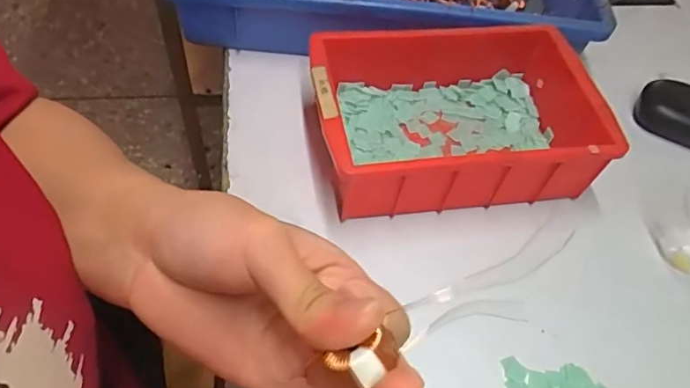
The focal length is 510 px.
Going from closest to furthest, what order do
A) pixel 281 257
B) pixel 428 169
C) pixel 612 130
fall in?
pixel 281 257 → pixel 428 169 → pixel 612 130

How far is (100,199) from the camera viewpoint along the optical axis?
0.746 feet

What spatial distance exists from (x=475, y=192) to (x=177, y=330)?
0.22 metres

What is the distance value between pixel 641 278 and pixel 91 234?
35.0 centimetres

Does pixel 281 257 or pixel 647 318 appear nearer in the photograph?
pixel 281 257

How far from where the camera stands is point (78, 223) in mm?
223

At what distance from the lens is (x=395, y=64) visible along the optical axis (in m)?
0.41

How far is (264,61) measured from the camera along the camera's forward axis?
1.478 ft

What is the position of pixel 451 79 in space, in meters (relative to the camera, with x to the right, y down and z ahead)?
(0.089, -0.095, 0.433)

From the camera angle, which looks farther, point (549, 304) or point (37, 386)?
point (549, 304)

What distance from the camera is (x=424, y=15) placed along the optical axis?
411mm

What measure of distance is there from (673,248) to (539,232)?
0.322 ft

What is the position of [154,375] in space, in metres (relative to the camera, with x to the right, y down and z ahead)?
(-0.141, 0.135, 0.365)

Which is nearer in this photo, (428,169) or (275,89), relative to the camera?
(428,169)

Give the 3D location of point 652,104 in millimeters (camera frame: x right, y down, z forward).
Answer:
(258, -75, 438)

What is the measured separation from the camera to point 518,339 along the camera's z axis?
0.32 m

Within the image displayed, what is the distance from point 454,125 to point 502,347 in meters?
0.19

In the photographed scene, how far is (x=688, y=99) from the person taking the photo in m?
0.44

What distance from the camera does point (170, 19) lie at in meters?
0.83

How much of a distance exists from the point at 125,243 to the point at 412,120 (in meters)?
0.27

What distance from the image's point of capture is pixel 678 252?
370 millimetres

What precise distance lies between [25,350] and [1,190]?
66 mm

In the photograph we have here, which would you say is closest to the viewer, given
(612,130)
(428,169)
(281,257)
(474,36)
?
(281,257)
